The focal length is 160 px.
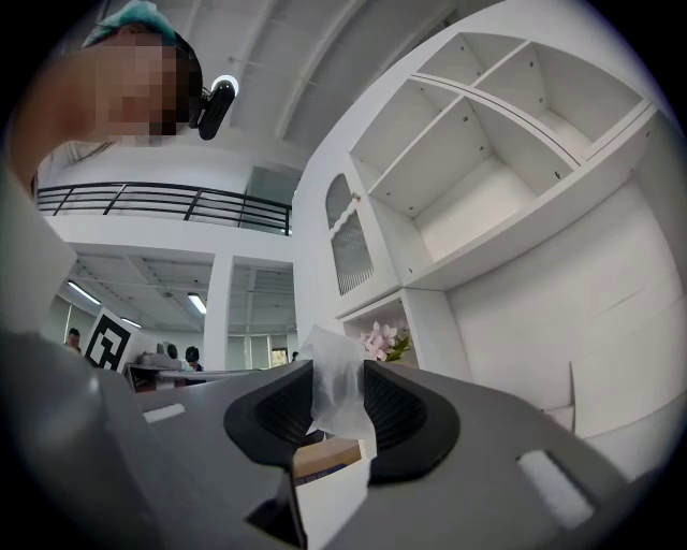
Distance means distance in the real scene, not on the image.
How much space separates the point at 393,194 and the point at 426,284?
1.050 feet

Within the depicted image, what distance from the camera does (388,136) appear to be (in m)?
0.55

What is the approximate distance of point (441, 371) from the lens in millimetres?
302

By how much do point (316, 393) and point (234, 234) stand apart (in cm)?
232.4

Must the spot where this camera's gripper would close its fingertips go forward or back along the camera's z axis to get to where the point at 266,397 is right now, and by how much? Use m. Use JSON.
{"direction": "back", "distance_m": 0.052}

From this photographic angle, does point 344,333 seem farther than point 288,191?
No

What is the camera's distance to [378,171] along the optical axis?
0.68 meters

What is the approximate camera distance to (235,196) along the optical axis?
2296 millimetres

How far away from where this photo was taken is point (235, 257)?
69.53 inches

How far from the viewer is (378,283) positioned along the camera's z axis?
0.40 m

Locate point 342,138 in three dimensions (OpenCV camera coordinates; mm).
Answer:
(-22, -1321, 1263)

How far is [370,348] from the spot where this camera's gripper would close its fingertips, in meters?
0.35

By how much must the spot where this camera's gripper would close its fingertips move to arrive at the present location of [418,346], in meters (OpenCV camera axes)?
(0.156, 0.090, 0.195)

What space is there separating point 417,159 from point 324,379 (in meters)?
0.54

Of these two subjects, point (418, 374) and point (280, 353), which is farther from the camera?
point (280, 353)

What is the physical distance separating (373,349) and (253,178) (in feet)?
14.55

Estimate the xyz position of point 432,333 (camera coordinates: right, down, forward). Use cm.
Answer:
(20.1, 13.2, 33.9)

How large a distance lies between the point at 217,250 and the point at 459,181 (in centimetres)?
224.3

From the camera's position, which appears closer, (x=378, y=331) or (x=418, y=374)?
(x=418, y=374)

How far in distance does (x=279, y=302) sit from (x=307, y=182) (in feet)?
8.98

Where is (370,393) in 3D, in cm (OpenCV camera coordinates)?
(1.7, 8.0, 9.6)

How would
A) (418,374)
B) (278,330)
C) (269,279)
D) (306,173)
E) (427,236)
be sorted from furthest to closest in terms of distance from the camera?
(278,330), (269,279), (306,173), (427,236), (418,374)

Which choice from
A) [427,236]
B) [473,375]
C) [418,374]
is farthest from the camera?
[427,236]

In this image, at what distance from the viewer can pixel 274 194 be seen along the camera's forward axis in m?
3.57

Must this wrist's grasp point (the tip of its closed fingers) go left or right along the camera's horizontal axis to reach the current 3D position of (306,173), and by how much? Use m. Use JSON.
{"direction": "left", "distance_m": 0.583}

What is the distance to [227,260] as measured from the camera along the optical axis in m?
1.64

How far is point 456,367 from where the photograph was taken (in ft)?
1.12
